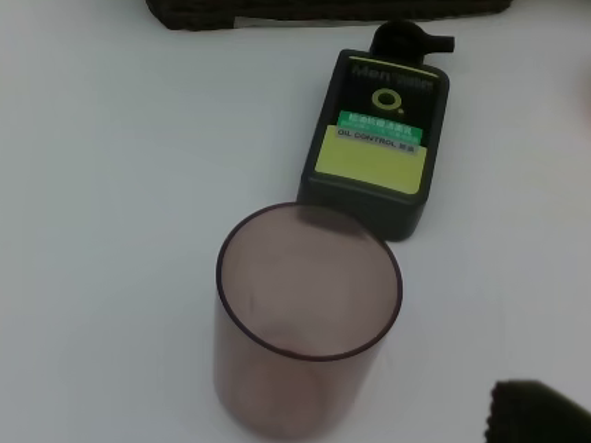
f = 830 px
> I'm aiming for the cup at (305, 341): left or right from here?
right
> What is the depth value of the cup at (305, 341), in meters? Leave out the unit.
0.392
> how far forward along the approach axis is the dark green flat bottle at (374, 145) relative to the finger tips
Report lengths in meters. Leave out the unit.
0.309
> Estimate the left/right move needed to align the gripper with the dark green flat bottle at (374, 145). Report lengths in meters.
right: 0.096
